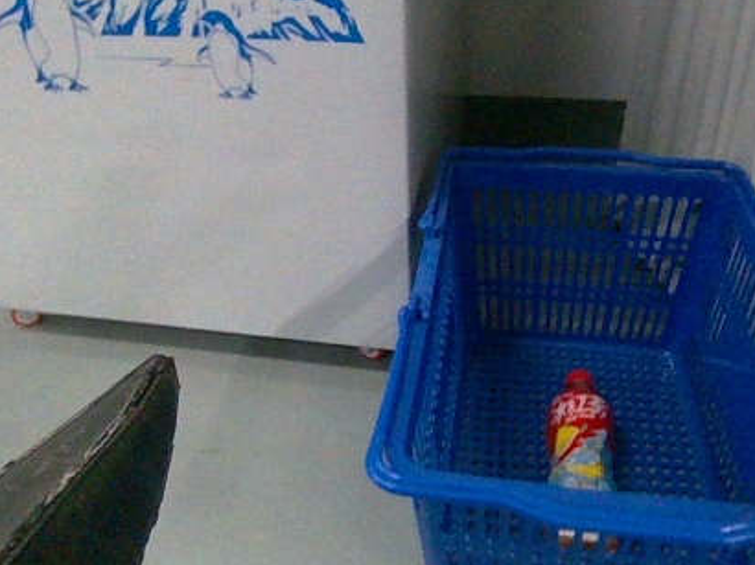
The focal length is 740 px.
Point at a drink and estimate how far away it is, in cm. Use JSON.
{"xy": [579, 438], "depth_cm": 68.1}
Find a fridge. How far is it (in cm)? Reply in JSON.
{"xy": [153, 46], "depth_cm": 64.2}
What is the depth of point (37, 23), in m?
0.644
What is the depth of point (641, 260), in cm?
78.3
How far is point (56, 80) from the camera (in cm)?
67.3
